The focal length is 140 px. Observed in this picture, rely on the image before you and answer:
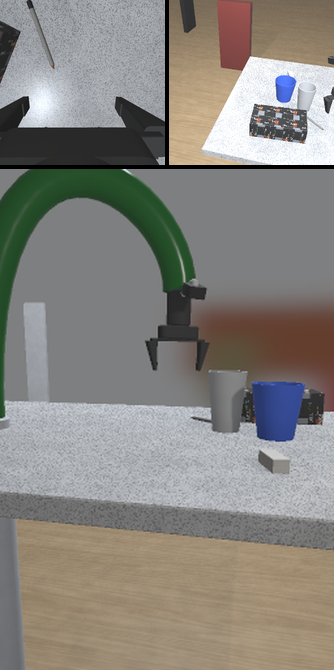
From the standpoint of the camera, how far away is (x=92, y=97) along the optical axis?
0.935 ft

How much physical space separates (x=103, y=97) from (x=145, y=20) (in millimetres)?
153

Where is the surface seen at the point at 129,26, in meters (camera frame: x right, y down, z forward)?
(0.079, -0.093, 0.246)

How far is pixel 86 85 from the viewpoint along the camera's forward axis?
27.6 centimetres

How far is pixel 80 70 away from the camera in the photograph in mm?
265

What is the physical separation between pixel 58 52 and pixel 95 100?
0.12 m

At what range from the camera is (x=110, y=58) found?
0.858 ft

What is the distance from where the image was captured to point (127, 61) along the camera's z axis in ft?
0.87

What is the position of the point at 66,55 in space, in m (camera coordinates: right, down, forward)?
(-0.028, -0.047, 0.254)

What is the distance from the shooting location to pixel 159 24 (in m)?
0.25

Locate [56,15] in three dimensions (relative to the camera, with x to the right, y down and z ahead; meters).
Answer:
(-0.042, -0.108, 0.231)

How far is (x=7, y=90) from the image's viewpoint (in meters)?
0.27

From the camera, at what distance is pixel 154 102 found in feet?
0.98

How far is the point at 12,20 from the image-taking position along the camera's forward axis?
22.8cm

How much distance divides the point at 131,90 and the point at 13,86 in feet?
0.74

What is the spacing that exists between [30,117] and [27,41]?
148 millimetres
